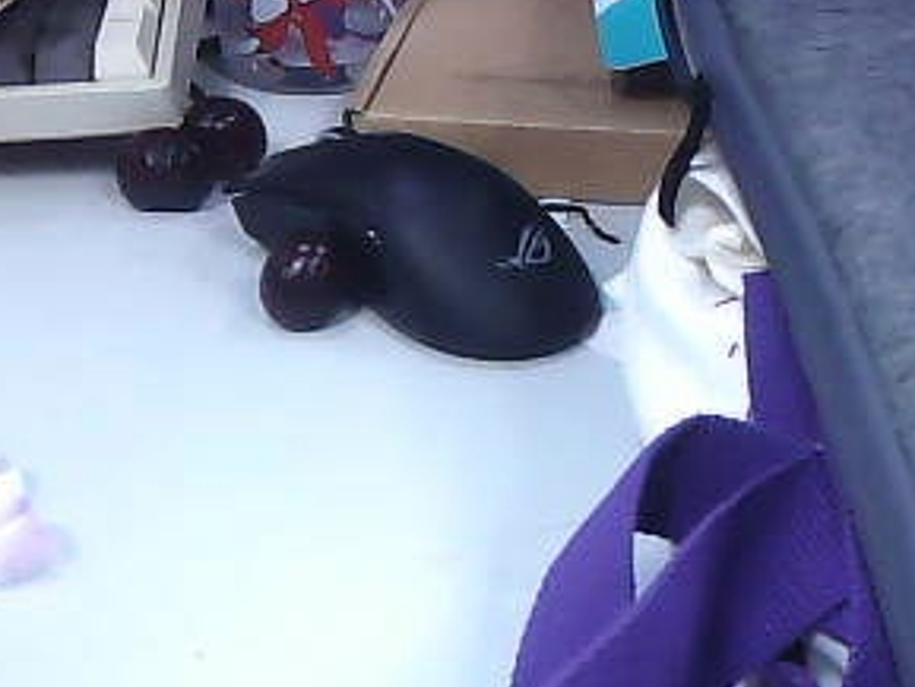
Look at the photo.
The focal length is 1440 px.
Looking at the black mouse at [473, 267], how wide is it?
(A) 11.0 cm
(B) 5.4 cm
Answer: B
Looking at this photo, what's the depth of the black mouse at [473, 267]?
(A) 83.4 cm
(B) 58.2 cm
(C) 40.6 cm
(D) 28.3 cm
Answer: C
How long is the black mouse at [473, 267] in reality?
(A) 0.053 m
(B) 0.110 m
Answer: B
